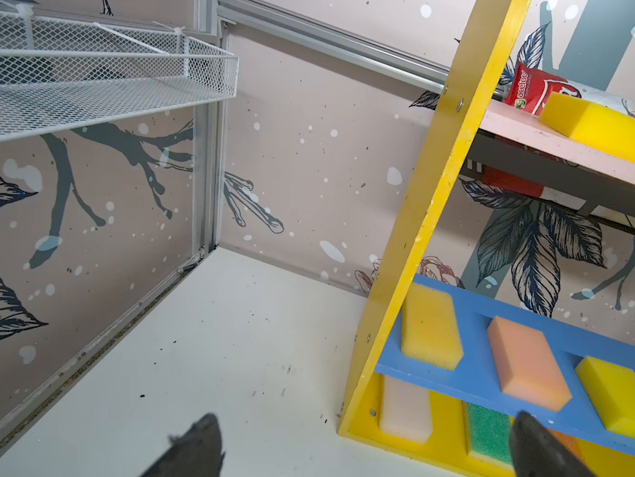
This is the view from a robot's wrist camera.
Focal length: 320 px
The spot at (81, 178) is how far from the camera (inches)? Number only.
17
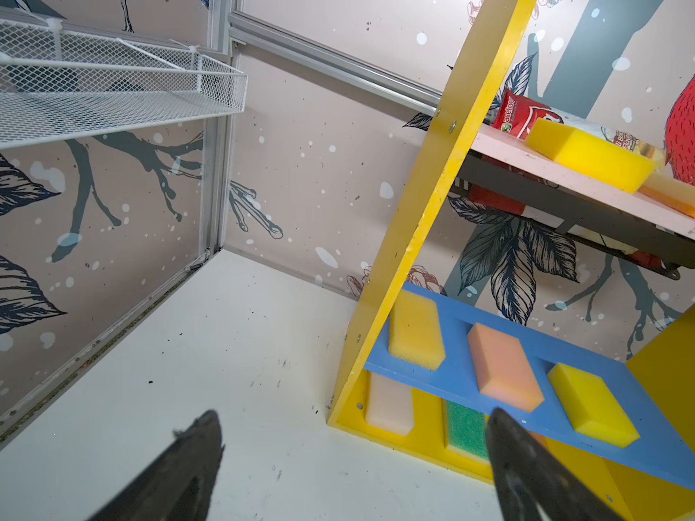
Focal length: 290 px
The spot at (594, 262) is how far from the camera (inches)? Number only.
24
